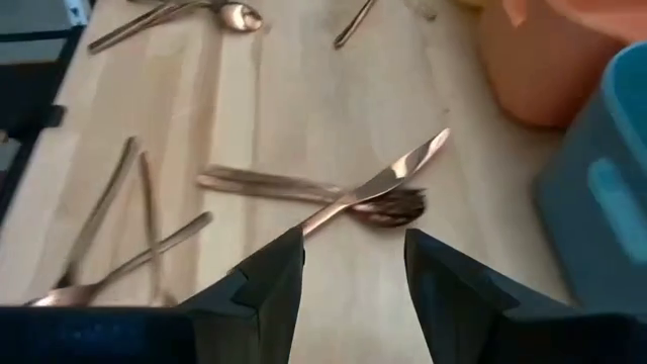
Q1. Is pixel [111, 298] further back in the scene than pixel [310, 44]?
a) No
b) Yes
A1. a) No

Q2. Estimate the distance that separates pixel [111, 298] and pixel [44, 111].
a) 230 millimetres
b) 130 millimetres
A2. a) 230 millimetres

Q3. How far away from the viewer does pixel [477, 287] sit?
a) 67 millimetres
b) 133 millimetres
c) 34 millimetres
d) 17 millimetres
A3. a) 67 millimetres

Q4. How far is pixel [506, 268] from me, looking through this camera?
a) 488 millimetres
b) 251 millimetres
A4. b) 251 millimetres

Q5. I'm wondering how far pixel [506, 268] is from pixel [74, 186].
a) 386 millimetres
b) 245 millimetres
A5. a) 386 millimetres

Q6. Measure the straight-line distance from pixel [40, 108] to pixel [477, 287].
a) 865 millimetres
b) 451 millimetres
A6. b) 451 millimetres

